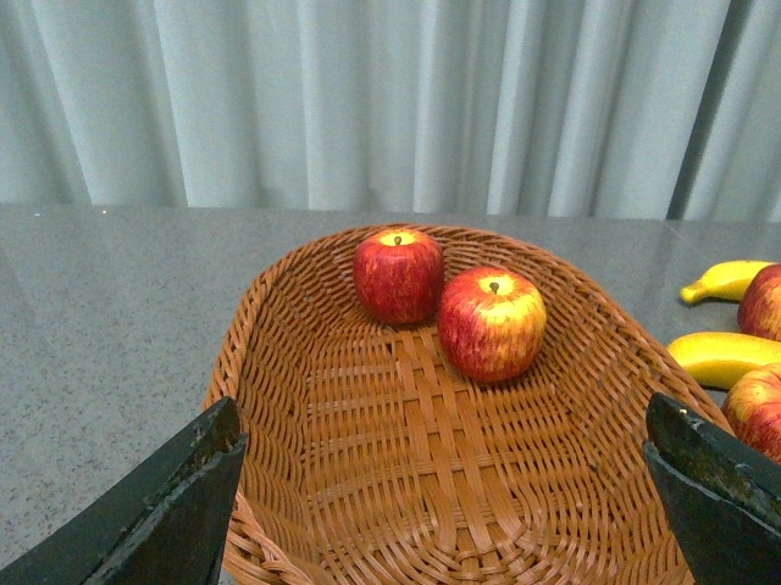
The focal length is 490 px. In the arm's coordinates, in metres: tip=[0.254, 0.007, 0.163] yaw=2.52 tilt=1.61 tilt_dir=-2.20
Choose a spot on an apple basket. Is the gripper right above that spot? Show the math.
Apple basket: at (394, 469)
Going straight down, the gripper lands: below the image
Offset right in the image ≈ -0.002 m
Offset up in the image ≈ 0.109 m
Image right, in the arm's axes = (cos(yaw), sin(yaw)) = (cos(2.52), sin(2.52)) = (-0.813, 0.582)
Image up, in the arm's axes = (-sin(yaw), cos(yaw)) = (-0.582, -0.813)
Move = offset right × image right + offset up × image up = -0.002 × (-0.813, 0.582) + 0.109 × (-0.582, -0.813) = (-0.062, -0.090) m
Goal = tip + move = (0.254, 0.007) + (-0.062, -0.090) = (0.192, -0.083) m
Distance to move = √((-0.062)² + (-0.090)²) = 0.109 m
Lined up (within 0.02 m)? 0.109 ≥ 0.02, so no
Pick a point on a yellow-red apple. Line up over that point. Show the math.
Yellow-red apple: at (752, 405)
Going straight down, the gripper lands: below the image
Offset right in the image ≈ 0.184 m
Offset up in the image ≈ 0.117 m
Image right, in the arm's axes = (cos(yaw), sin(yaw)) = (cos(2.52), sin(2.52)) = (-0.813, 0.582)
Image up, in the arm's axes = (-sin(yaw), cos(yaw)) = (-0.582, -0.813)
Move = offset right × image right + offset up × image up = 0.184 × (-0.813, 0.582) + 0.117 × (-0.582, -0.813) = (-0.218, 0.012) m
Goal = tip + move = (0.254, 0.007) + (-0.218, 0.012) = (0.036, 0.019) m
Distance to move = √((-0.218)² + 0.012²) = 0.218 m
Lined up to begin with (within 0.02 m)? 0.218 ≥ 0.02, so no
